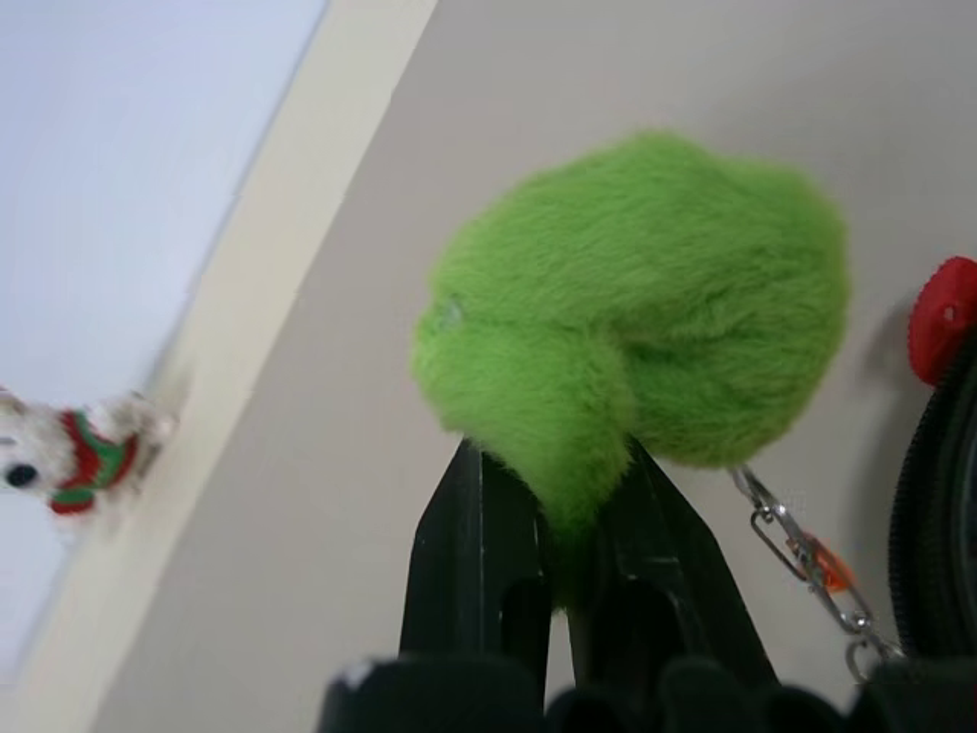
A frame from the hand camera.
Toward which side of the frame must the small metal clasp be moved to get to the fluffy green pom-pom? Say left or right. left
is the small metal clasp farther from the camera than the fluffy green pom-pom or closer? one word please farther
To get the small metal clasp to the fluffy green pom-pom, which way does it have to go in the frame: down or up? up
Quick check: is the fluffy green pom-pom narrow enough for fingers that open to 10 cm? yep
